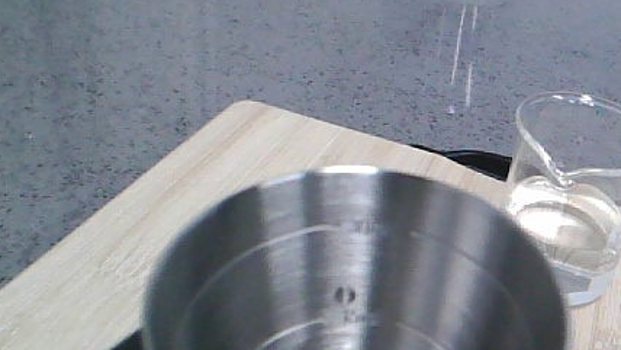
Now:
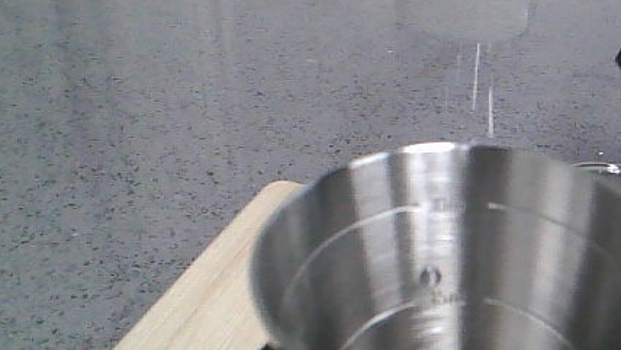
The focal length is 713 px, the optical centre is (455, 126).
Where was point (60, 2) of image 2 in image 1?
out of view
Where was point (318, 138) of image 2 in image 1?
[291, 68]
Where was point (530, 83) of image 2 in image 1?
[512, 36]
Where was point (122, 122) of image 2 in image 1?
[89, 35]
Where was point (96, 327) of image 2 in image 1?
[44, 226]
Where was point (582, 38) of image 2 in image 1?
out of view
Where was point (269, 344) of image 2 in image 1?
on the gripper
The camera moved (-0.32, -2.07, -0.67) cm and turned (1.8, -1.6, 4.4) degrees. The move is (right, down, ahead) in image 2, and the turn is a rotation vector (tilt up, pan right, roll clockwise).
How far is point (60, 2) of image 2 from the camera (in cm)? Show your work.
Same point in image 1: out of view, so can't triangulate
Estimated depth ≈ 57.2 cm
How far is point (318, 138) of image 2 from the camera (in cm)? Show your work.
Same point in image 1: (291, 68)
Lens distortion: small
Corrected for the turn = (291, 68) rotated by (-1.8, 1.6, -4.4) degrees = (309, 103)
Shift in y = 103 − 138 = -35 px
Pixels from centre = 103 − 126 = -23 px
Depth = (focal length × move down − pixels from centre × move ahead) / shift = (713 × (-2.07) − (-23) × (-0.67)) / (-35) = (-1475.91 − 15.41) / (-35) = -1491.32 / (-35) = 42.6 cm
